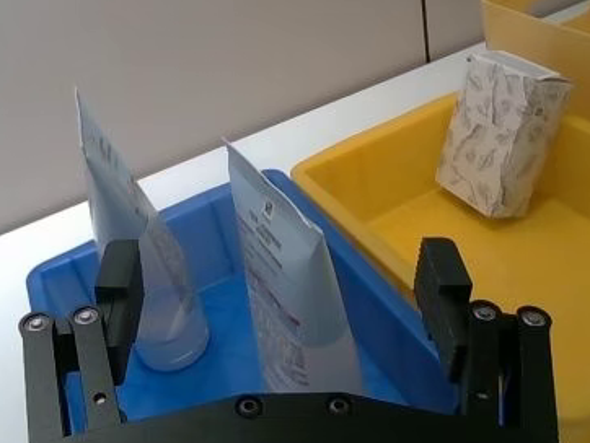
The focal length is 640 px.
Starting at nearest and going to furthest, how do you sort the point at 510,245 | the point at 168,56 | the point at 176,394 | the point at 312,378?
the point at 312,378 < the point at 176,394 < the point at 510,245 < the point at 168,56

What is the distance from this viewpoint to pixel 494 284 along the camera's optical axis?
40.7 centimetres

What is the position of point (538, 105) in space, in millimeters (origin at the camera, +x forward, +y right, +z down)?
(405, 151, -73)

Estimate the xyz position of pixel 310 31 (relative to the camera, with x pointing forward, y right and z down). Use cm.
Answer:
(57.3, 1.4, -17.2)

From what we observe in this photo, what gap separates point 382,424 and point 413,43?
0.592 metres

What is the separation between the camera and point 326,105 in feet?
2.065

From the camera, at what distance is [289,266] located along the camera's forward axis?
232 millimetres

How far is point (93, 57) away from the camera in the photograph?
478 mm

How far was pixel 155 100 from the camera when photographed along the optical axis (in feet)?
1.727

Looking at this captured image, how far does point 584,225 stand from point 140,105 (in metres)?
0.345

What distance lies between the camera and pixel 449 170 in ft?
1.532

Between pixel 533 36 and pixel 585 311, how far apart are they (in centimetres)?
19.2

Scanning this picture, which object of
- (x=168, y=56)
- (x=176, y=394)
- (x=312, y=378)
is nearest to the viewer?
(x=312, y=378)

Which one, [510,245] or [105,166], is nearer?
[105,166]

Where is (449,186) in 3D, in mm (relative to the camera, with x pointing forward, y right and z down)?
(470, 111, -26)

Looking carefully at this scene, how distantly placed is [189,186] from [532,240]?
0.271 metres

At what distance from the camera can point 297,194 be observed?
1.310 feet

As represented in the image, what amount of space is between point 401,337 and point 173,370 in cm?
14.2

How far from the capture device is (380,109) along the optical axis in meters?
0.607

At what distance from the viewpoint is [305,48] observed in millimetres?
579

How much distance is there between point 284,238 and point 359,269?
0.111 metres

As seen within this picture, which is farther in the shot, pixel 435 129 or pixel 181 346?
pixel 435 129
